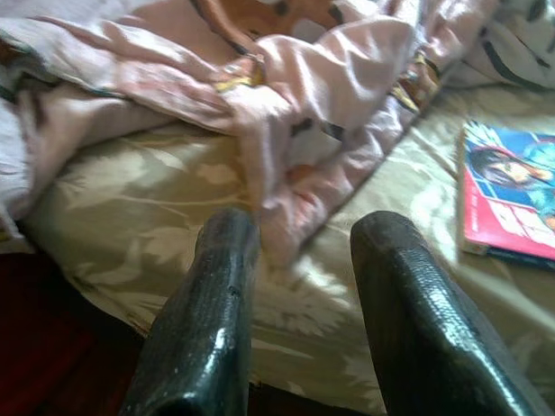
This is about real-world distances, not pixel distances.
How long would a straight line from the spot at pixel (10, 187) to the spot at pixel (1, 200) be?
1.3 centimetres
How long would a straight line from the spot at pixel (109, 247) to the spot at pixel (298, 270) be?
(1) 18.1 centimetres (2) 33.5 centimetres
1
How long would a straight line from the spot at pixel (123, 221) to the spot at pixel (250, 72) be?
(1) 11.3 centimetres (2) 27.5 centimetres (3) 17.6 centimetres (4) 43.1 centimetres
3
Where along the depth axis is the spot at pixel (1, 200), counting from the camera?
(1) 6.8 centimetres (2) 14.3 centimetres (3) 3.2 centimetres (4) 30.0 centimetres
4
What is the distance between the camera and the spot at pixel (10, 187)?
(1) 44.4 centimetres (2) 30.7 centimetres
2
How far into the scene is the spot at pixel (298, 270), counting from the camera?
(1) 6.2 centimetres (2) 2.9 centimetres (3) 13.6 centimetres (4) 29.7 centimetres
4
